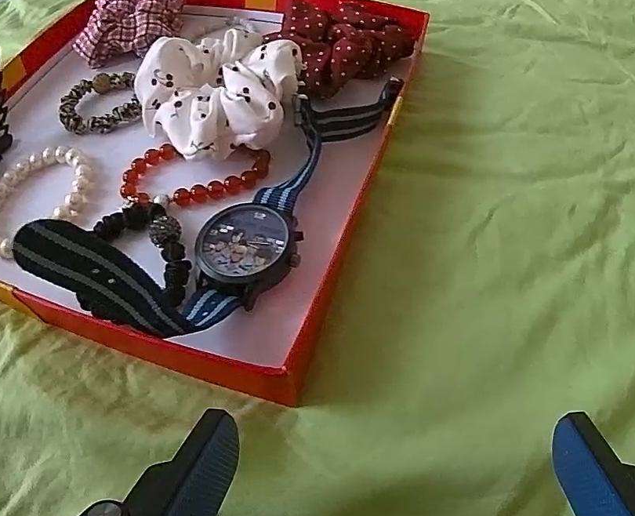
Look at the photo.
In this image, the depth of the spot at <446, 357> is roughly 16.9 cm.
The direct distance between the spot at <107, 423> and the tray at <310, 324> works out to 8.1 cm.
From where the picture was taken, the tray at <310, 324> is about 15.9 cm away.
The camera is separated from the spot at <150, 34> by 28.1 cm.
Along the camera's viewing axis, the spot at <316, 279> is 18.8 cm out.
